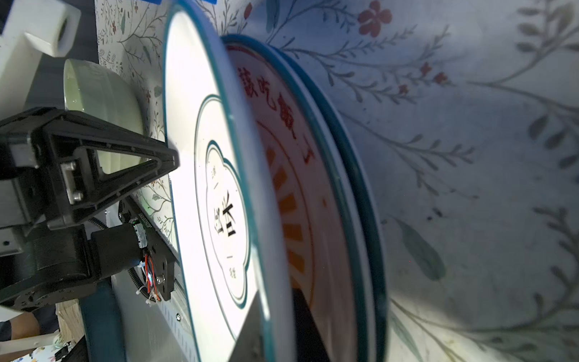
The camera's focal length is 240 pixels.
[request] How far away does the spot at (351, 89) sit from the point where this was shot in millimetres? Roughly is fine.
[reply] 114 mm.
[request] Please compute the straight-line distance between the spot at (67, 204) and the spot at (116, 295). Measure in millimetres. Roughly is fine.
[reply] 615 mm.
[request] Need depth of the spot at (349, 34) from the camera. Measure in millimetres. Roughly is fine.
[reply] 111 mm.
